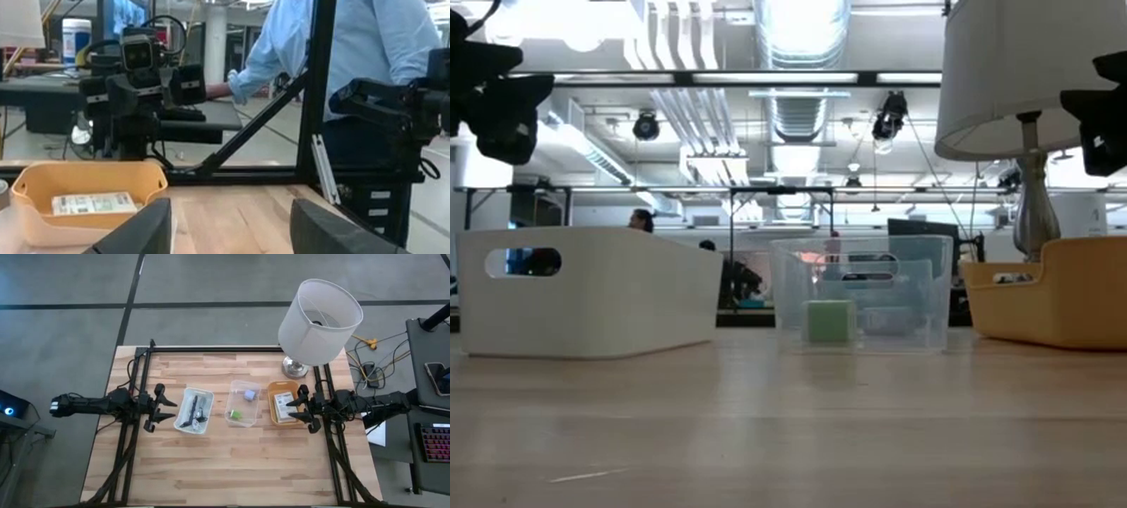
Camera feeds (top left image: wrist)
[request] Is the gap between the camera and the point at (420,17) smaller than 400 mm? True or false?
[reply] False.
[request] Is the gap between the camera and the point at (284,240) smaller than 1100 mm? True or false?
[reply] True.
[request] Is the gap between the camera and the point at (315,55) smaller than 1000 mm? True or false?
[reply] True.
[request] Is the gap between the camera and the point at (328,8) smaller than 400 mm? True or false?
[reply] False.
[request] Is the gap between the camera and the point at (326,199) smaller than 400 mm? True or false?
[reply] False.
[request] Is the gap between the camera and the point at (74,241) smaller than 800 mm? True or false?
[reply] True.
